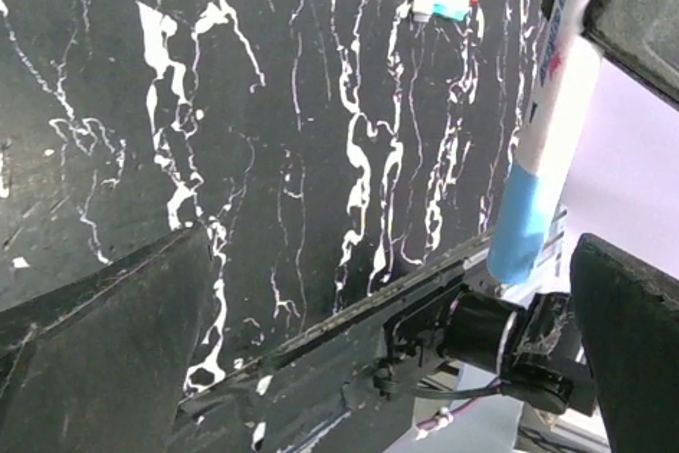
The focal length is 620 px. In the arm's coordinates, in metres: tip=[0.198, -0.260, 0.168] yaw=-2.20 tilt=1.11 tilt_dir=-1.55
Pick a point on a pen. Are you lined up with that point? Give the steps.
Pen: at (521, 212)
Where the gripper would land if lowered straight down: (35, 151)
Error right in the image ≈ 0.014 m
Error up in the image ≈ 0.010 m, ignoring height (the point only appears below the landing spot because of the viewpoint)
Image right, in the arm's axes = (cos(yaw), sin(yaw)) = (cos(-2.20), sin(-2.20)) = (-0.589, -0.808)
Image up, in the arm's axes = (-sin(yaw), cos(yaw)) = (0.808, -0.589)
Move = error right × image right + error up × image up = 0.014 × (-0.589, -0.808) + 0.010 × (0.808, -0.589) = (0.000, -0.017) m
Goal = tip + move = (0.198, -0.260) + (0.000, -0.017) = (0.198, -0.277) m
Length of the move = √(0.000² + (-0.017)²) = 0.017 m
Lined up (within 0.02 m)? 0.017 < 0.02, so yes
